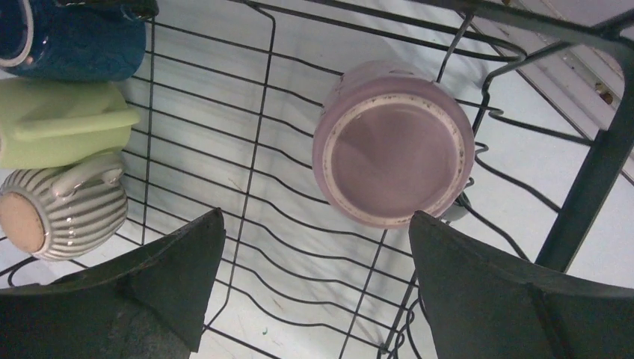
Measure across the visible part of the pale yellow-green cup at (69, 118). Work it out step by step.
Real size ≈ 7.0 cm
Edge pixels: (69, 82), (69, 164)
Size in pixels = 164 − 82 = 82 px
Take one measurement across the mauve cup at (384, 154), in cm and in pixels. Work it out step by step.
Real size ≈ 7.9 cm
Edge pixels: (342, 211), (436, 86)
Size in pixels = √((436 − 342)² + (211 − 86)²) = 156 px
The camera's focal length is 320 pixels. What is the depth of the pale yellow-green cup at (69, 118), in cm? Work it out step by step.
Distance = focal length × real size ÷ size in pixels = 320 × 7.0 ÷ 82 = 27.3 cm
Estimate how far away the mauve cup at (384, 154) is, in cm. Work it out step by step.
Distance = focal length × real size ÷ size in pixels = 320 × 7.9 ÷ 156 = 16.2 cm
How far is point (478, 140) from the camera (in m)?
0.25
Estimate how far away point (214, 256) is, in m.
0.13
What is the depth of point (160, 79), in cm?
30.8
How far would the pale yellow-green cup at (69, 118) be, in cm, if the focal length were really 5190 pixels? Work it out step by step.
Distance = focal length × real size ÷ size in pixels = 5190 × 7.0 ÷ 82 = 443.0 cm
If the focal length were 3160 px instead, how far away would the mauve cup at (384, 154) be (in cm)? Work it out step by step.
Distance = focal length × real size ÷ size in pixels = 3160 × 7.9 ÷ 156 = 160.0 cm
